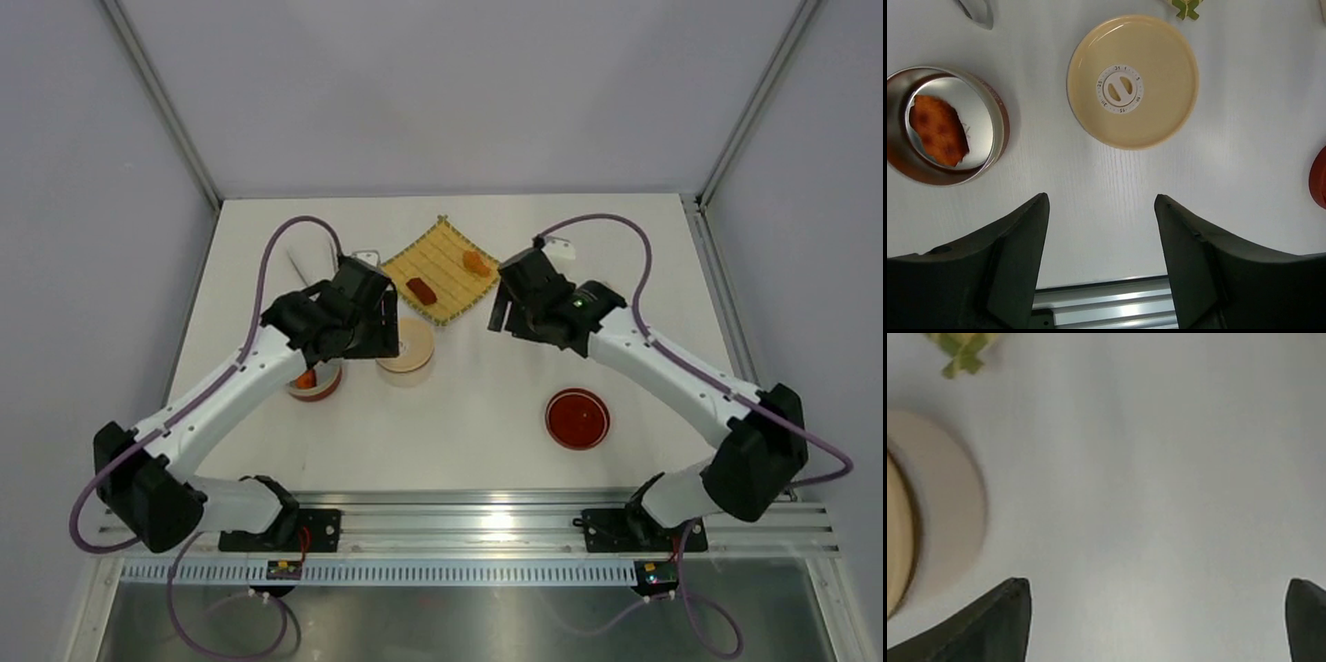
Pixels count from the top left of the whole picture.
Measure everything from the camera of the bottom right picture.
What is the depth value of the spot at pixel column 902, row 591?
Roughly 29.0 centimeters

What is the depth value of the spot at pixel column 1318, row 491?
Roughly 28.6 centimeters

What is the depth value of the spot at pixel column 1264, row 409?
Roughly 28.9 centimeters

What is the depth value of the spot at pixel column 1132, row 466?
Roughly 31.4 centimeters

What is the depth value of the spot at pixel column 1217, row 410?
Roughly 29.6 centimeters

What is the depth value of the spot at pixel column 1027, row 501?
Roughly 33.6 centimeters

